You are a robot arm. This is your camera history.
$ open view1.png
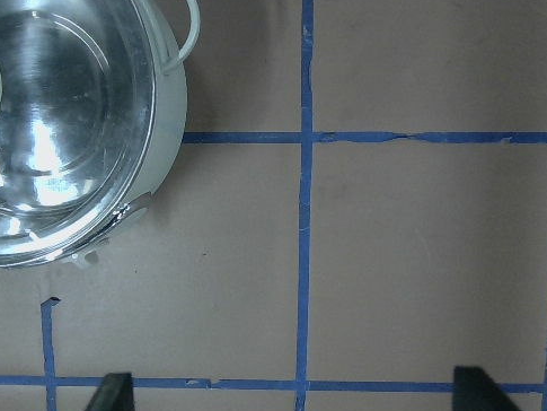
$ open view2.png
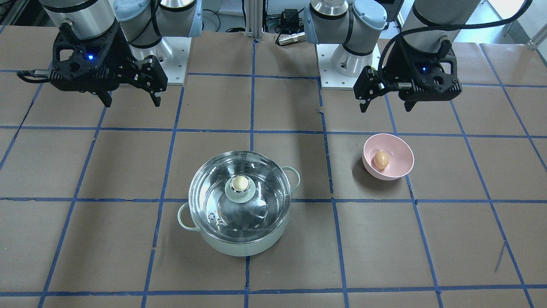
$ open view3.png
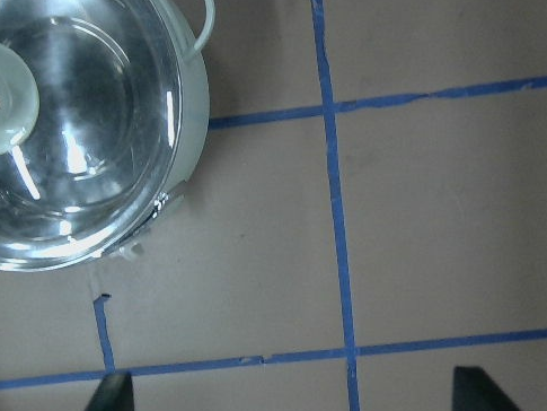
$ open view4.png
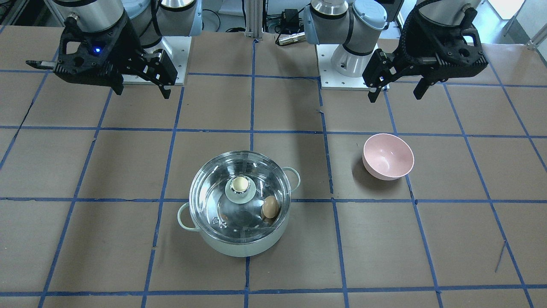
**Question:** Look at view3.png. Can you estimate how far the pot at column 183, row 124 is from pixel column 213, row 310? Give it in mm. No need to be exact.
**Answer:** 225 millimeters

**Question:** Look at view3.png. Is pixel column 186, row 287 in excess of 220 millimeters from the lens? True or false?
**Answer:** true

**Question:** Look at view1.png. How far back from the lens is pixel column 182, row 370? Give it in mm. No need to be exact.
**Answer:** 507 millimeters

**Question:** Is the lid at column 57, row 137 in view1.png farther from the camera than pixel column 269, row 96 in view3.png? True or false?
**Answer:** false

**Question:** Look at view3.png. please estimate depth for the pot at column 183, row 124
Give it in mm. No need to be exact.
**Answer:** 360 millimeters

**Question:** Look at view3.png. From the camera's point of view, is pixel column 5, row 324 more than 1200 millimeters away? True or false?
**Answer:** false

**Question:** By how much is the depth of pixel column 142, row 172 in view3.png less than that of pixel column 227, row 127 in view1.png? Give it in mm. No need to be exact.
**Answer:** 94 millimeters

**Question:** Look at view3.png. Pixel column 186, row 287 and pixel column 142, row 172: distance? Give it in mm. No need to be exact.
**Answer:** 176 millimeters

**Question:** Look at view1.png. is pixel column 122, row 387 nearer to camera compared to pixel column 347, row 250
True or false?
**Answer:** true

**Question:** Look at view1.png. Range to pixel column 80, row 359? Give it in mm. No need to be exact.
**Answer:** 505 millimeters

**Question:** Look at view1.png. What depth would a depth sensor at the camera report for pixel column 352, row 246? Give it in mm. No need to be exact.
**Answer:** 489 millimeters

